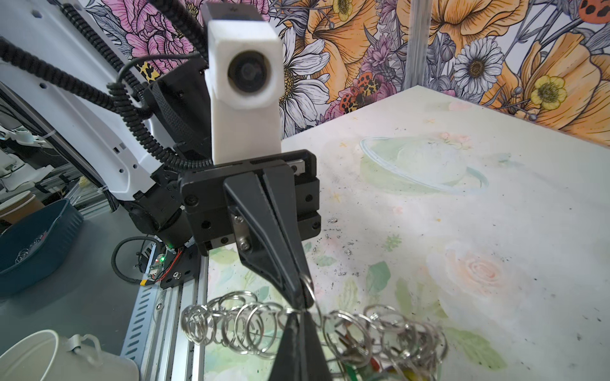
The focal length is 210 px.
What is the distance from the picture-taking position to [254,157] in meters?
0.159

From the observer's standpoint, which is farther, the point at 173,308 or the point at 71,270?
the point at 71,270

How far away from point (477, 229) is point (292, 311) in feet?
1.149

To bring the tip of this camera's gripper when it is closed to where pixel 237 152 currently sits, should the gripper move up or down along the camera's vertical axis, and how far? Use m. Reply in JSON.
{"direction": "up", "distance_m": 0.083}

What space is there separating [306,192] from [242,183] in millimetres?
59

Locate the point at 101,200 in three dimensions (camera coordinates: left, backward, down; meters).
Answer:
(0.643, -0.695, -0.006)

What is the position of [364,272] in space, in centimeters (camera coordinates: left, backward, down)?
(-9.7, -31.4, 9.7)

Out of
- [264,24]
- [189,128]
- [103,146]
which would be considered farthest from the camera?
[103,146]

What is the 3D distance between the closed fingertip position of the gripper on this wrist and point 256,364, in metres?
0.229

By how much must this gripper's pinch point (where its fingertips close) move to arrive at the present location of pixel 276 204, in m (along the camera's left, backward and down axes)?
(0.012, -0.029, -0.049)

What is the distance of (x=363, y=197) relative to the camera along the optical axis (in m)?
0.417

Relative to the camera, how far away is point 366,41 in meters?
0.631

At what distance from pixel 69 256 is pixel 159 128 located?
21.66 inches

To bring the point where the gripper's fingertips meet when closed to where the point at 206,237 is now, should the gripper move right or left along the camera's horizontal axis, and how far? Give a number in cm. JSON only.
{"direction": "left", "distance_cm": 6.7}

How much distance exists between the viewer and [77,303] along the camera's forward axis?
0.415 meters

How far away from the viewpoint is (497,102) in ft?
1.723

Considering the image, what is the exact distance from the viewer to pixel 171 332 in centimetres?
32.6

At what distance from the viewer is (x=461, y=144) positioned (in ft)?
1.475

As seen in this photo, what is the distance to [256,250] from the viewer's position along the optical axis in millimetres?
150

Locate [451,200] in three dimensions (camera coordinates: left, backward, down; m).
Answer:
(-0.259, -0.362, -0.002)

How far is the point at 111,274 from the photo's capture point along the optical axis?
0.447 meters

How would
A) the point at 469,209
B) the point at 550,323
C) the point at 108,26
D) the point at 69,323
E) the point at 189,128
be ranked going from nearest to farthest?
the point at 189,128 → the point at 550,323 → the point at 469,209 → the point at 69,323 → the point at 108,26

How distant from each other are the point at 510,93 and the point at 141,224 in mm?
809

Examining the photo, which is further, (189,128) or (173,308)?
(173,308)

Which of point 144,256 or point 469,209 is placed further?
point 144,256

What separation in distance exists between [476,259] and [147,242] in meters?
0.609

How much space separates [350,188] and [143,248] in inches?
18.41
